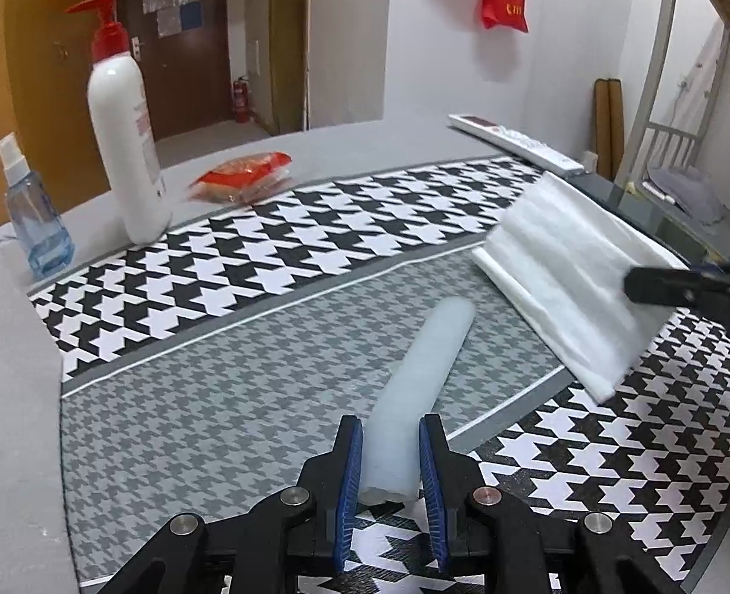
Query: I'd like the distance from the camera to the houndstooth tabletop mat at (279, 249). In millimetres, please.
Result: Somewhere near 237 millimetres.
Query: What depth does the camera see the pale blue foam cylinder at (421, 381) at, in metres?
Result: I'd estimate 0.143 metres.
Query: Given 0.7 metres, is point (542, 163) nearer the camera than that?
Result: yes
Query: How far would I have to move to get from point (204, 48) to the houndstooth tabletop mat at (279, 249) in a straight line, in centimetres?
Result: I'd say 366.5 centimetres.
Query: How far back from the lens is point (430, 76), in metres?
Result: Looks like 1.193 metres.
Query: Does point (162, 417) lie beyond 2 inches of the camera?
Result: yes
